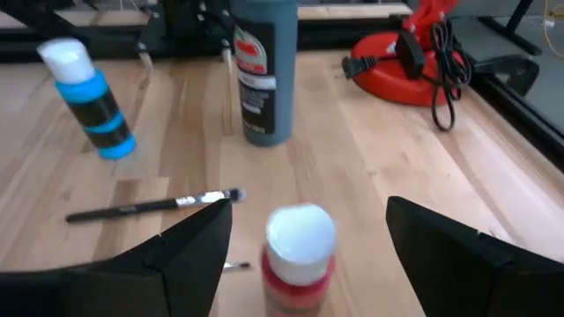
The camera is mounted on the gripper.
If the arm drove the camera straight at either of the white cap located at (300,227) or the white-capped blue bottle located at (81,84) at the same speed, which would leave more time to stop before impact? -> The white-capped blue bottle.
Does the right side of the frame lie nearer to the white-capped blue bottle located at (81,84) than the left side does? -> No.
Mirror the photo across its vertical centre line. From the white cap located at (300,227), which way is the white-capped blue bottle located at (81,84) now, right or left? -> Right.
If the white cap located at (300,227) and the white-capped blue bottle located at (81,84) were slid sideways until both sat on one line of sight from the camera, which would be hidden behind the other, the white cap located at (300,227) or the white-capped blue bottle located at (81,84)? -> The white-capped blue bottle.
